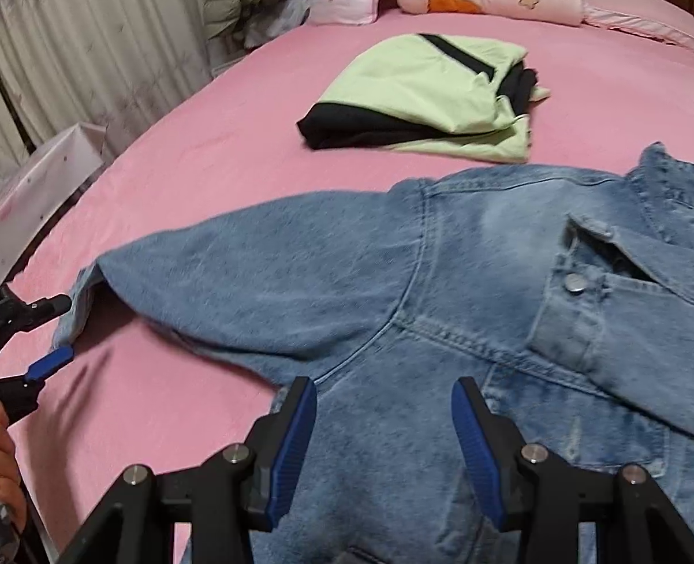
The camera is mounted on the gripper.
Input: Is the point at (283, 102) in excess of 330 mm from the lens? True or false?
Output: true
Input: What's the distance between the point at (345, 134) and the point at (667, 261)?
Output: 359 mm
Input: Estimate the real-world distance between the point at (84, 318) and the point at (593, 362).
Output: 419 mm
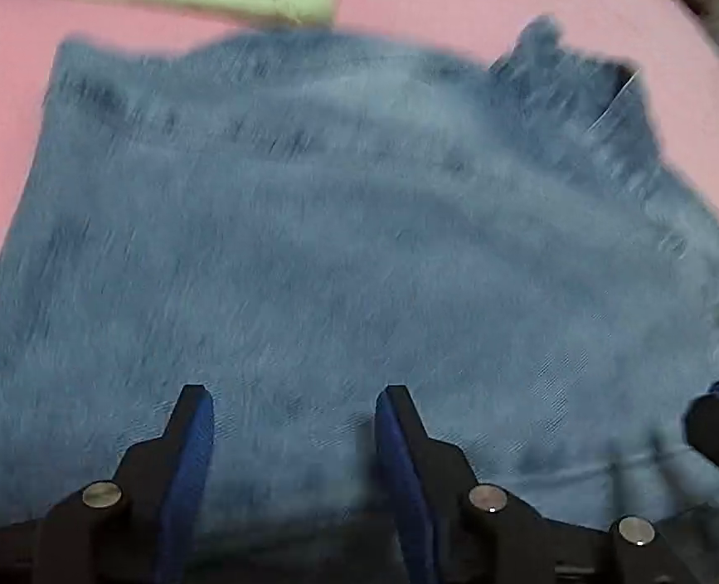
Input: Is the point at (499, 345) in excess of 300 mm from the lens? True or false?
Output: false
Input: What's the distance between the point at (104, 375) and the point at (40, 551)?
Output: 74 mm
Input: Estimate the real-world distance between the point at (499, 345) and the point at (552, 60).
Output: 241 mm
